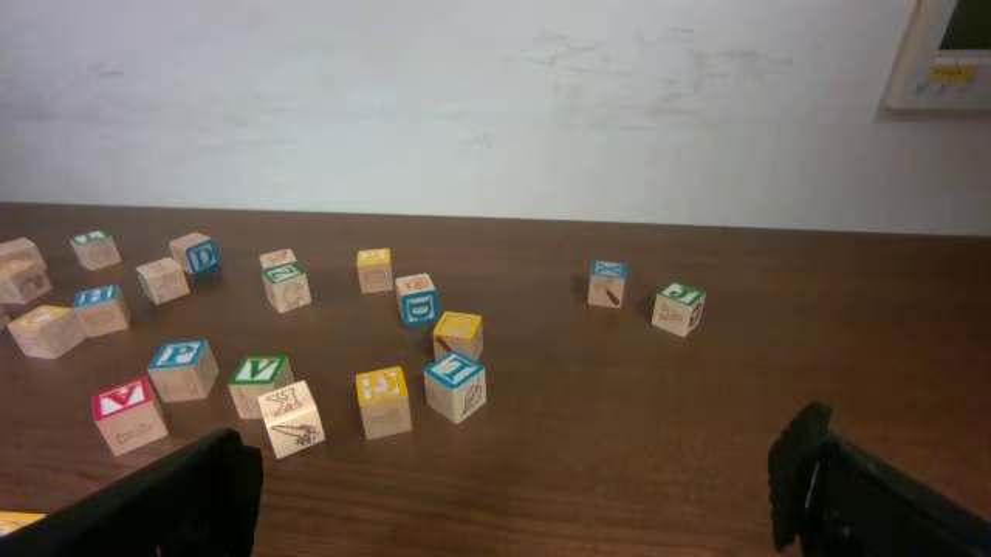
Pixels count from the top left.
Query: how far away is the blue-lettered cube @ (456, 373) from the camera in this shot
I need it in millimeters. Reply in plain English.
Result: The blue-lettered cube @ (456, 373) is at a depth of 332 mm.
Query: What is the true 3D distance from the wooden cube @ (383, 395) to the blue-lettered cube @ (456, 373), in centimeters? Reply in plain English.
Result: The distance of the wooden cube @ (383, 395) from the blue-lettered cube @ (456, 373) is about 4.9 cm.
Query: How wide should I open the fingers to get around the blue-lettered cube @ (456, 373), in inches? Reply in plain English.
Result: Edge to edge, the blue-lettered cube @ (456, 373) spans 1.7 in.
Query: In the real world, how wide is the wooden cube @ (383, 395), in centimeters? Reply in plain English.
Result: Side to side, the width of the wooden cube @ (383, 395) is about 3.0 cm.
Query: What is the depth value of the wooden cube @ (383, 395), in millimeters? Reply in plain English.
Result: The camera is separated from the wooden cube @ (383, 395) by 313 mm.
